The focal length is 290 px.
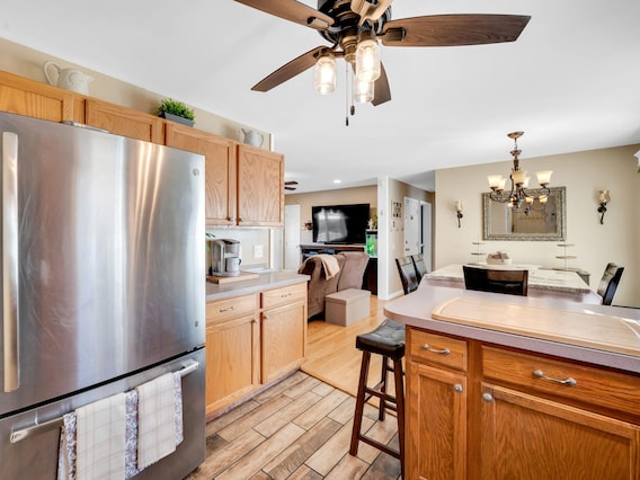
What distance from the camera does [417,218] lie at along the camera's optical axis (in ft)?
22.8

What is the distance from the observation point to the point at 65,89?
1640 millimetres

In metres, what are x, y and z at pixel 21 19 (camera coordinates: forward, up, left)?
(1.49, 1.14, 1.55)

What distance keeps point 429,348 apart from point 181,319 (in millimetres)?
1189

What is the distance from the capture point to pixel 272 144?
326 centimetres

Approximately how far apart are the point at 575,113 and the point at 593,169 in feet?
5.71

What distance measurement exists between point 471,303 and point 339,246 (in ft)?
18.5

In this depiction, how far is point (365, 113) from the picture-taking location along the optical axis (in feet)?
8.92

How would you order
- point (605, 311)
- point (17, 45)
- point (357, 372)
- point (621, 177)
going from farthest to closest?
point (621, 177), point (357, 372), point (17, 45), point (605, 311)

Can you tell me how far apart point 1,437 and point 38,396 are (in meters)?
0.14

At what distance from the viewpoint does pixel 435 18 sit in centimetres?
105

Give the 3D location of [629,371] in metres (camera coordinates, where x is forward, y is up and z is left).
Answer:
(0.91, -0.40, -0.94)

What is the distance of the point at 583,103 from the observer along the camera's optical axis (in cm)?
254

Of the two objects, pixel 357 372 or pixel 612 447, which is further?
pixel 357 372

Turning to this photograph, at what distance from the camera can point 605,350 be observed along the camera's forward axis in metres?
0.93

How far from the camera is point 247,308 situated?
2122mm

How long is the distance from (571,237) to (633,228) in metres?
0.59

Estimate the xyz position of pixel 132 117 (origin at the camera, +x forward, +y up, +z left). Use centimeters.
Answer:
(188, 79, 122)

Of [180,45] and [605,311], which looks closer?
[605,311]

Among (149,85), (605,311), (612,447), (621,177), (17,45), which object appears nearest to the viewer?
(612,447)

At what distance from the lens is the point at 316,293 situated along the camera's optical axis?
4.02 metres

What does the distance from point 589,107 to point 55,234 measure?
387cm

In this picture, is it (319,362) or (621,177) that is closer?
(319,362)
